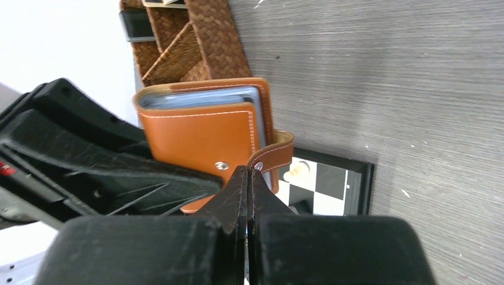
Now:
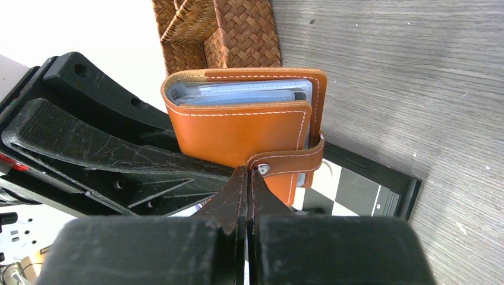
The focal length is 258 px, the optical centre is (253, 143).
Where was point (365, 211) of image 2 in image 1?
[339, 192]
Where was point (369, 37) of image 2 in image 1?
[322, 66]
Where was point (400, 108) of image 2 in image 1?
[351, 114]
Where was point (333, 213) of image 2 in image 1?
[314, 202]
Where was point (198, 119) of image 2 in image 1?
moved
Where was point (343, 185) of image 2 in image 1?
[320, 176]
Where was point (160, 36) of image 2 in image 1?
[142, 76]
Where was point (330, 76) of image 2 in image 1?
[296, 97]
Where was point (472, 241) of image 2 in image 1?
[414, 200]
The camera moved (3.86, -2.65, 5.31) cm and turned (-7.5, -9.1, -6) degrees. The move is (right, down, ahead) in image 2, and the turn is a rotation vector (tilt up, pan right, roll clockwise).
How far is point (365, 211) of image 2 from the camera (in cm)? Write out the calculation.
In image 1: (339, 192)
Lens distortion: small
Without the rotation = (339, 192) rotated by (7.5, 9.1, 6) degrees = (381, 171)
Shift in y = 171 - 211 = -40 px
Pixels from centre = 171 - 143 = 28 px
Depth = (focal length * move down - pixels from centre * move ahead) / shift = (258 * (-2.65) - 28 * 5.31) / (-40) = (-683.7 - 148.68) / (-40) = -832.38 / (-40) = 20.8 cm
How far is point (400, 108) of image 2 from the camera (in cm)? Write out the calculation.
In image 1: (351, 114)
Lens distortion: small
Without the rotation = (351, 114) rotated by (7.5, 9.1, 6) degrees = (409, 89)
Shift in y = 89 - 108 = -19 px
Pixels from centre = 89 - 143 = -54 px
Depth = (focal length * move down - pixels from centre * move ahead) / shift = (258 * (-2.65) - (-54) * 5.31) / (-19) = (-683.7 - (-286.74)) / (-19) = -396.96 / (-19) = 20.9 cm
